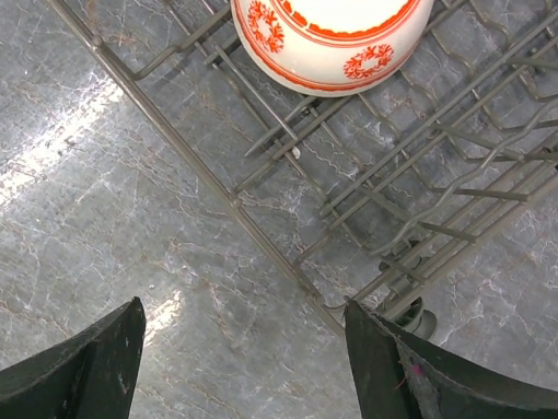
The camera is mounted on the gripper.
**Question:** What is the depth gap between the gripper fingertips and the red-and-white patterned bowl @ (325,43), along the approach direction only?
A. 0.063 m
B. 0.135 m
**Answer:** B

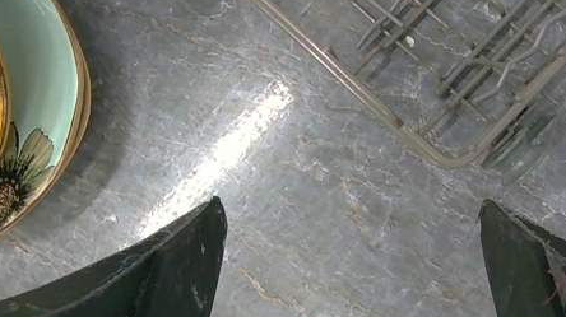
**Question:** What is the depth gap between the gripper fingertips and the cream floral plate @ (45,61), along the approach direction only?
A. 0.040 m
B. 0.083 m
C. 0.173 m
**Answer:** C

